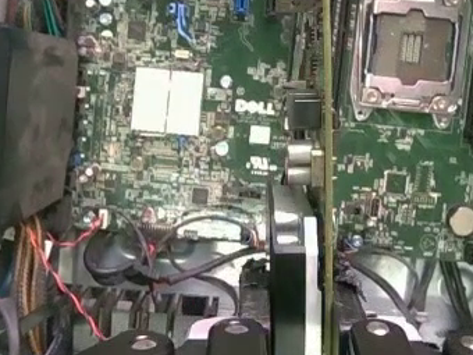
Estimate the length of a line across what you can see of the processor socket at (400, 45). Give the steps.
Actual size: about 7.5 cm
Edges: (355, 41), (465, 51)
Size in the image = sqrt((465 - 355)^2 + (51 - 41)^2) = 110 px
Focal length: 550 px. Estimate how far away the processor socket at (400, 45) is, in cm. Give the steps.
Distance from the camera = focal length * actual size / size in the image = 550 * 7.5 / 110 = 37.5 cm
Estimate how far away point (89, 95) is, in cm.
36.2
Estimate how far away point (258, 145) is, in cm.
37.0
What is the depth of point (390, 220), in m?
0.38
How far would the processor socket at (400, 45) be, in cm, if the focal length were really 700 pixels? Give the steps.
Distance from the camera = focal length * actual size / size in the image = 700 * 7.5 / 110 = 47.7 cm
